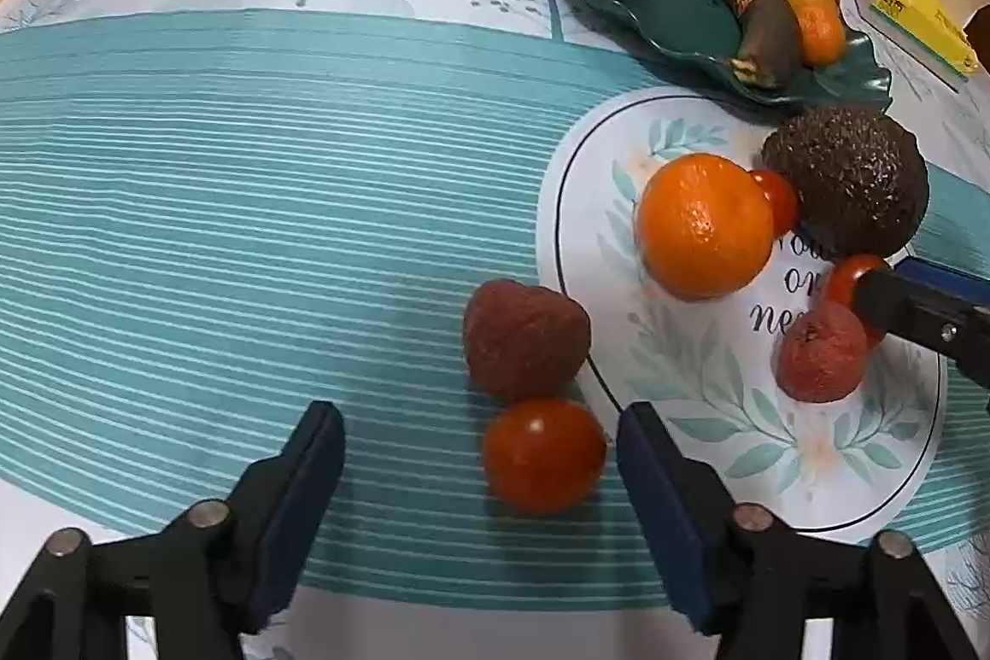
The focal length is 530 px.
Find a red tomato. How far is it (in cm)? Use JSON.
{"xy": [543, 454], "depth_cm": 11.1}
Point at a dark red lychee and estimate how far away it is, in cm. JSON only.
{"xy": [522, 339], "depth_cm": 11.9}
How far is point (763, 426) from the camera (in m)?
0.14
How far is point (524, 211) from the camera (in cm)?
17.1
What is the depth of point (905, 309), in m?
0.12
